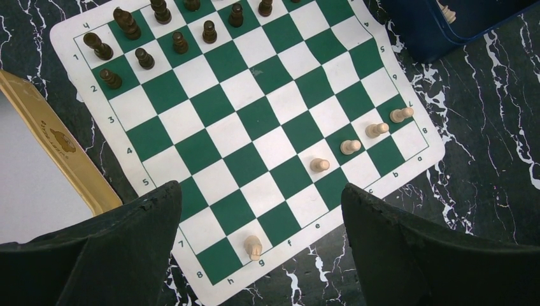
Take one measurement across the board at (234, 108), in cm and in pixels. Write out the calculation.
Actual size ≈ 33.6 cm
Edges: (124, 172), (380, 25)
Apparent size = √((380 − 124)² + (172 − 25)²) = 295 px
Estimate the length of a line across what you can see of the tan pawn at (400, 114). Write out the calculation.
Actual size ≈ 2.5 cm
Edges: (390, 117), (413, 112)
Apparent size = √((413 − 390)² + (117 − 112)²) = 24 px
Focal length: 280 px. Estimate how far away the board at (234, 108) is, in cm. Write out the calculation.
Depth = focal length × actual size / apparent size = 280 × 33.6 / 295 = 31.9 cm
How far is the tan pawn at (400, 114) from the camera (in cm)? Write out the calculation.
Depth = focal length × actual size / apparent size = 280 × 2.5 / 24 = 29.2 cm
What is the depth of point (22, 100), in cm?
23.4
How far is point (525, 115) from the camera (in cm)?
35.5
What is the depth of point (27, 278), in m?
0.053
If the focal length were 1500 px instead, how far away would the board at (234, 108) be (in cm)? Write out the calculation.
Depth = focal length × actual size / apparent size = 1500 × 33.6 / 295 = 170.8 cm
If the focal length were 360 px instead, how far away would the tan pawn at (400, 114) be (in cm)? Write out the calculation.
Depth = focal length × actual size / apparent size = 360 × 2.5 / 24 = 37.5 cm
